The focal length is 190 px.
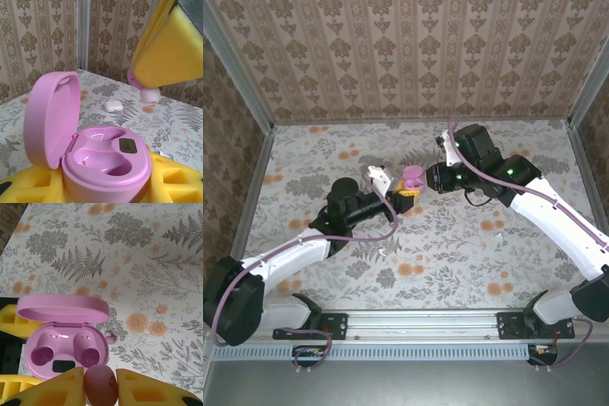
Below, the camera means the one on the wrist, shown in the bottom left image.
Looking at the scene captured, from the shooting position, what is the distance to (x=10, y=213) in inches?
25.89

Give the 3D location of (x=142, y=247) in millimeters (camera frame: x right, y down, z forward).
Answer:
(91, -126, 414)

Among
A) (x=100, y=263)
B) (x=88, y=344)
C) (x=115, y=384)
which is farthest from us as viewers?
(x=100, y=263)

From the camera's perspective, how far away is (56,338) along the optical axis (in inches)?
5.31

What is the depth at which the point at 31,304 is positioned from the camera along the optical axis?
0.104 metres

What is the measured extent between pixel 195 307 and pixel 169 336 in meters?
0.068

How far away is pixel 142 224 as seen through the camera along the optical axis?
0.430m

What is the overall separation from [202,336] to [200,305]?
55 mm

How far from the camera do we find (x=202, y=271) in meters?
0.351

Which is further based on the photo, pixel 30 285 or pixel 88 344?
pixel 30 285

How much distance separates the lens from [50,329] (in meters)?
0.132

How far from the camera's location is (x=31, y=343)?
0.428 ft

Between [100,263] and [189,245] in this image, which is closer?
[189,245]

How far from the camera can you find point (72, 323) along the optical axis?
0.136 meters

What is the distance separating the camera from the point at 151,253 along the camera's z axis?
40.1 cm

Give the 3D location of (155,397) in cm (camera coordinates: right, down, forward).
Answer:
(2.1, 3.5, 7.1)

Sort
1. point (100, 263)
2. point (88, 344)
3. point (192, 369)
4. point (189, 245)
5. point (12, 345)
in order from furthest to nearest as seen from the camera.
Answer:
1. point (100, 263)
2. point (189, 245)
3. point (192, 369)
4. point (12, 345)
5. point (88, 344)

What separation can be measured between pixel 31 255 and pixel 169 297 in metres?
0.408

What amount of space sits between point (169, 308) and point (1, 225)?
0.631m

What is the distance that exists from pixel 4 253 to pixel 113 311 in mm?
437

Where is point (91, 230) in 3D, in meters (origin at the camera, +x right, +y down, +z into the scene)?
(-0.026, -0.191, 0.484)

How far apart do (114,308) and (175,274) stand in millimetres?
138
